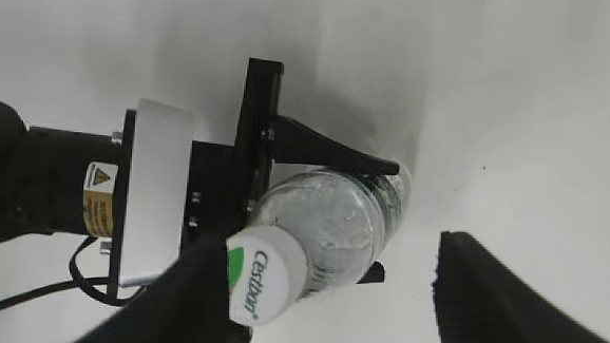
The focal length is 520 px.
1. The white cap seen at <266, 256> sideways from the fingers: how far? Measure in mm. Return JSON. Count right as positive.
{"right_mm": -21}
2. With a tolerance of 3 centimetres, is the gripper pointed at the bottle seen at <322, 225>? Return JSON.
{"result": false}
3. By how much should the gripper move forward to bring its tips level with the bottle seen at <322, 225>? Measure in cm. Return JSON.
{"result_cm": 9.7}
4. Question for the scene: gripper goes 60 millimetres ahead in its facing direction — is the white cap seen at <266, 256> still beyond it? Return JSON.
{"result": false}
